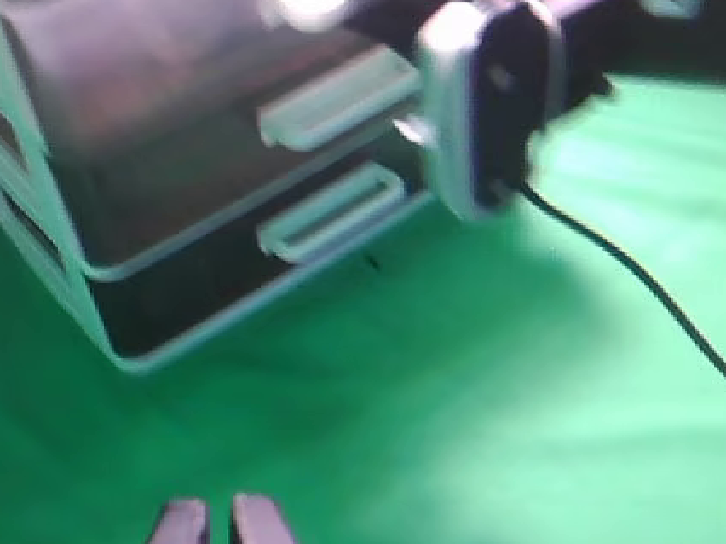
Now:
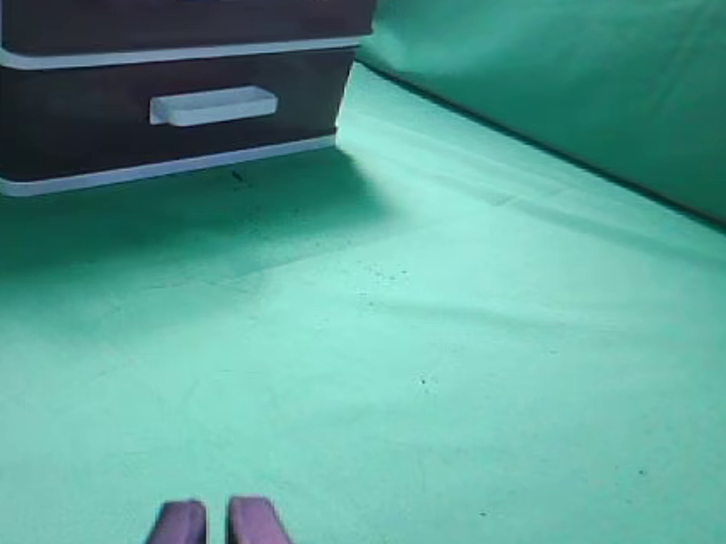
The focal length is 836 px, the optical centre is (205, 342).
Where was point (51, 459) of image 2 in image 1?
out of view
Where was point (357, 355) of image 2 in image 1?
out of view
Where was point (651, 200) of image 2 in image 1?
out of view
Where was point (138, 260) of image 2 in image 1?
[279, 444]
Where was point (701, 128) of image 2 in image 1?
out of view
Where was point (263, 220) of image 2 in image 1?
[408, 335]
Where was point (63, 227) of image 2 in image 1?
[195, 411]
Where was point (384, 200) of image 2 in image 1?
[549, 254]
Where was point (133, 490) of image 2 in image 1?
out of view
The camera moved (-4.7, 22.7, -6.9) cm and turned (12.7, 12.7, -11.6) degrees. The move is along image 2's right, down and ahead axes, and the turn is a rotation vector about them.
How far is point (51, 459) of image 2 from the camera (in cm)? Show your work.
In image 1: out of view, so can't triangulate
Estimated depth ≈ 40.2 cm
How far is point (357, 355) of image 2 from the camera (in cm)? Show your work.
In image 1: out of view, so can't triangulate
Estimated depth ≈ 51.1 cm
